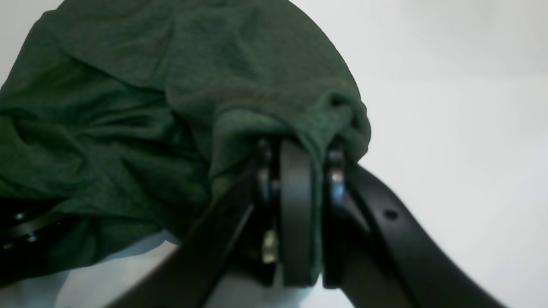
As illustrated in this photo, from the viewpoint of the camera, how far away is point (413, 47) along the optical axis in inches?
12.77

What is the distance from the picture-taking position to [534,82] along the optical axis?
31.2 centimetres

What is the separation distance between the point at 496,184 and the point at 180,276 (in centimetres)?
28.9

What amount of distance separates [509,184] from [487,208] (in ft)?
0.099

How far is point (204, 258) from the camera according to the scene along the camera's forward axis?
0.234ft

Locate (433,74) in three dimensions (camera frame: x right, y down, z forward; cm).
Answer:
(13.9, -6.9, 31.6)

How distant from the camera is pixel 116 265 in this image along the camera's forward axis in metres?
0.254

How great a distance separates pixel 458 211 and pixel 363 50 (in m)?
0.156

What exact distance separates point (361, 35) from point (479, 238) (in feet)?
0.643

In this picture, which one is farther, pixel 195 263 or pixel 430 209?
pixel 430 209

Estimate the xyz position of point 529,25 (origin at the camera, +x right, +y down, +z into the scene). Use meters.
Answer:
(0.239, -0.120, 0.333)

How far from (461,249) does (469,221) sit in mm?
24

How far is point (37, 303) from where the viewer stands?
0.250 metres

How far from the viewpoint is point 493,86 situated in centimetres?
31.1

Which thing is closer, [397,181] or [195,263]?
[195,263]

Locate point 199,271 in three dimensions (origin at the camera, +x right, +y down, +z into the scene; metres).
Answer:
(-0.014, 0.022, 0.068)

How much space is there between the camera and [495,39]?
0.327 metres

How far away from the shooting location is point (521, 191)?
0.911 feet

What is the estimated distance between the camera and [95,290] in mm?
253
